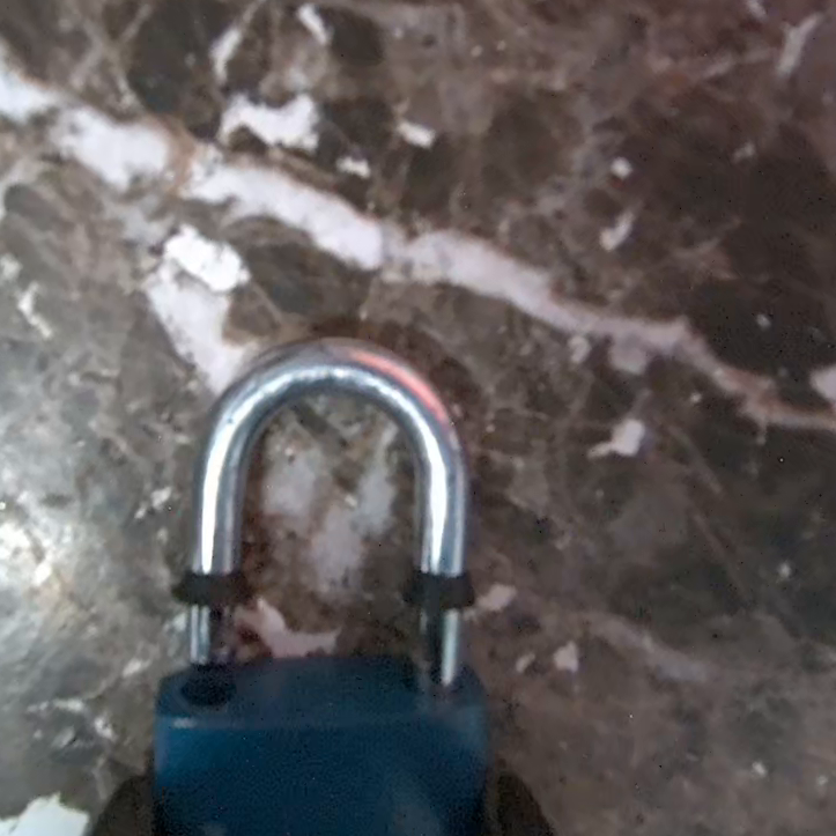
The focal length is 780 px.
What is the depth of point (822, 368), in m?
0.09
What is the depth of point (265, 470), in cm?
9.2
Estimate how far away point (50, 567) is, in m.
0.09
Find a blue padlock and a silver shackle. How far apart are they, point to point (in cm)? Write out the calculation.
Blue padlock: pixel (323, 763), depth: about 8.2 cm
Silver shackle: pixel (315, 368), depth: about 8.7 cm
Gap in the image plane: about 3.9 cm
Depth gap = 8.7 - 8.2 = 0.5 cm
Straight-line distance = sqrt(gap in the image plane^2 + depth gap^2) = sqrt(3.9^2 + 0.5^2) = 3.9 cm
